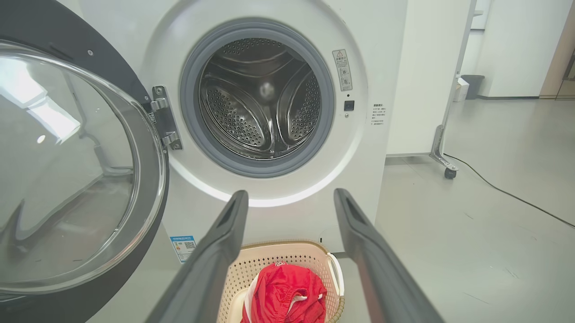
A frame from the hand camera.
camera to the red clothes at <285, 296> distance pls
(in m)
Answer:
Looks like 0.456 m.
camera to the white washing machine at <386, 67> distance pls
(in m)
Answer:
Looks like 0.416 m.
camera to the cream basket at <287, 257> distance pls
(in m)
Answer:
Looks like 0.541 m.
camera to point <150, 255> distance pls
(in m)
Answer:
Looks like 0.673 m.
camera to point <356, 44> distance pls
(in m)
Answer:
Looks like 0.398 m.
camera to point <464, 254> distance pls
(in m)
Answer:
Looks like 0.647 m.
